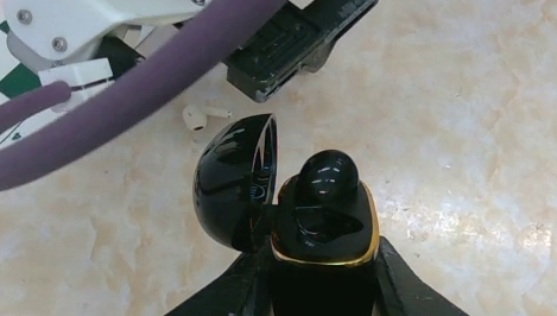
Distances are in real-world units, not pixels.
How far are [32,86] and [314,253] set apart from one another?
0.332 m

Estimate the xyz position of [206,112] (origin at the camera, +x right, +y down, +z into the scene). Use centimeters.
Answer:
(-4.8, -3.1, 35.6)

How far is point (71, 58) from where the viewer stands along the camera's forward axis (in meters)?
0.211

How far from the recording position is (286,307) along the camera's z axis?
0.346 ft

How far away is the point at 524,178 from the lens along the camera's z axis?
1.091ft

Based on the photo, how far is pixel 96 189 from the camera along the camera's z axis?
0.340 meters

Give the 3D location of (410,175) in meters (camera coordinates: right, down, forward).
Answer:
(0.088, 0.012, 0.337)

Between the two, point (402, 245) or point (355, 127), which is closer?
point (402, 245)

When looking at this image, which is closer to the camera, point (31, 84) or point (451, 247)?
point (451, 247)

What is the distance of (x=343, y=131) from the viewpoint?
352 mm

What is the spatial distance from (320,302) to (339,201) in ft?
0.071

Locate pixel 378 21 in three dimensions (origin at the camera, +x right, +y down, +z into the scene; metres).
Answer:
(0.076, -0.103, 0.391)

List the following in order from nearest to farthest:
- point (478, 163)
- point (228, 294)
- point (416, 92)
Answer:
point (228, 294)
point (478, 163)
point (416, 92)

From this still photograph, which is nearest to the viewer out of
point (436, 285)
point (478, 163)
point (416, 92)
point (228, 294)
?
point (228, 294)

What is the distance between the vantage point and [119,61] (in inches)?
8.36

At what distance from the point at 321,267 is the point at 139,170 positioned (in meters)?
0.267

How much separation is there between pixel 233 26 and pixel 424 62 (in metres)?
0.320

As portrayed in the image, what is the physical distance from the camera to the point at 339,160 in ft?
0.379

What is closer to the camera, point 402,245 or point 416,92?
point 402,245

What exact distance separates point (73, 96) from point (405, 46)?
0.252 m

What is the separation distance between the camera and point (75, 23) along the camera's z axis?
205 millimetres

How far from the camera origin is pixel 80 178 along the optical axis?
1.128ft
